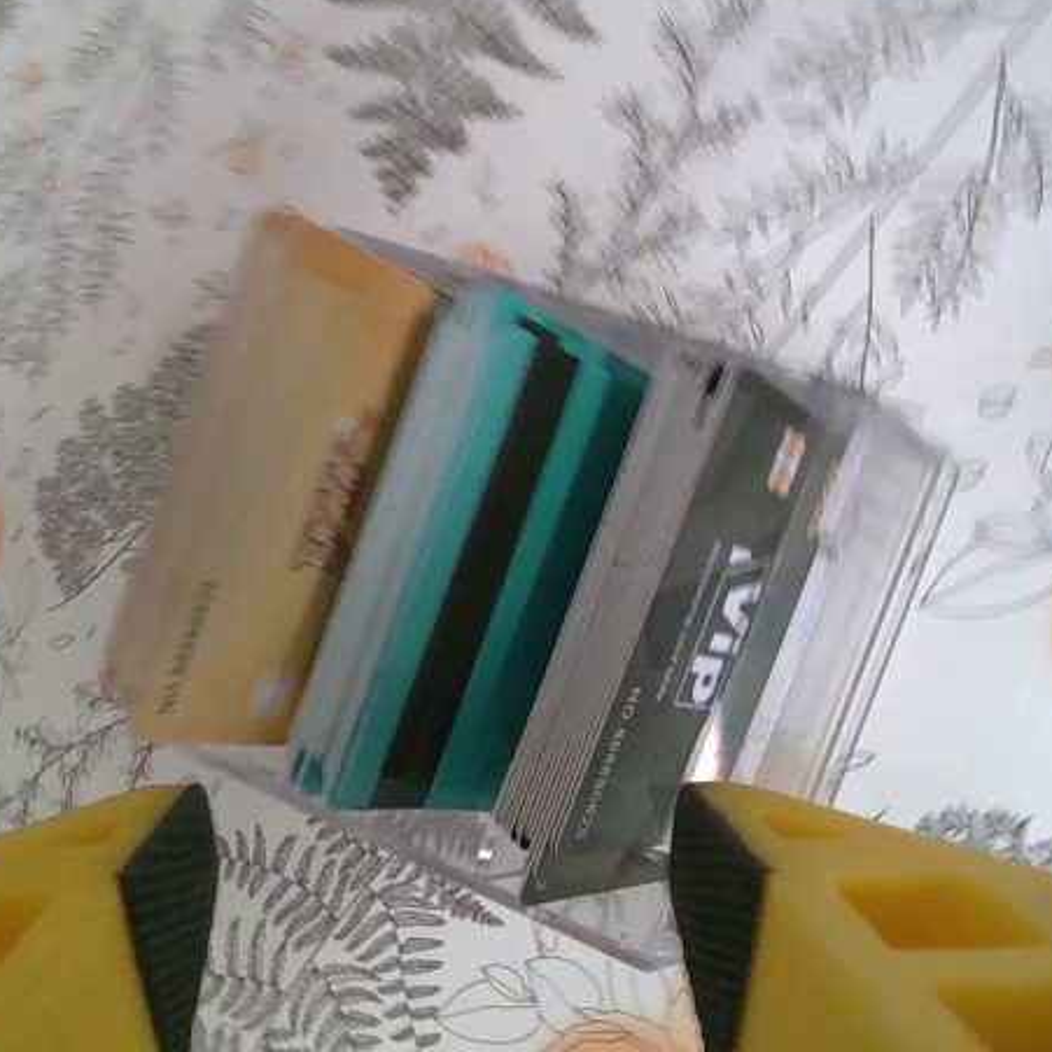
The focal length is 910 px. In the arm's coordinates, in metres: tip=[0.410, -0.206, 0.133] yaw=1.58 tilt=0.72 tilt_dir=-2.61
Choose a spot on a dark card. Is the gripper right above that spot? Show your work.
Dark card: pixel (719, 633)
Where the gripper would land: (585, 757)
Gap right in the picture ≈ 0.020 m
Gap up in the picture ≈ 0.019 m
Picture right, in the arm's axes = (cos(yaw), sin(yaw)) = (cos(1.58), sin(1.58)) = (-0.009, 1.000)
Picture up, in the arm's axes = (-sin(yaw), cos(yaw)) = (-1.000, -0.009)
Move = gap right × picture right + gap up × picture up = 0.020 × (-0.009, 1.000) + 0.019 × (-1.000, -0.009) = (-0.019, 0.020) m
New position = tip + move = (0.410, -0.206) + (-0.019, 0.020) = (0.391, -0.186) m
Length of the move = √((-0.019)² + 0.020²) = 0.028 m
Lined up (within 0.02 m)? 0.028 ≥ 0.02, so no
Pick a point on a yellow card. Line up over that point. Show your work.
Yellow card: pixel (253, 516)
Where the gripper would land: (585, 757)
Gap right in the picture ≈ -0.053 m
Gap up in the picture ≈ 0.040 m
Picture right, in the arm's axes = (cos(yaw), sin(yaw)) = (cos(1.58), sin(1.58)) = (-0.009, 1.000)
Picture up, in the arm's axes = (-sin(yaw), cos(yaw)) = (-1.000, -0.009)
Move = gap right × picture right + gap up × picture up = -0.053 × (-0.009, 1.000) + 0.040 × (-1.000, -0.009) = (-0.040, -0.053) m
New position = tip + move = (0.410, -0.206) + (-0.040, -0.053) = (0.370, -0.259) m
Length of the move = √((-0.040)² + (-0.053)²) = 0.066 m
Lined up already (within 0.02 m)? 0.066 ≥ 0.02, so no
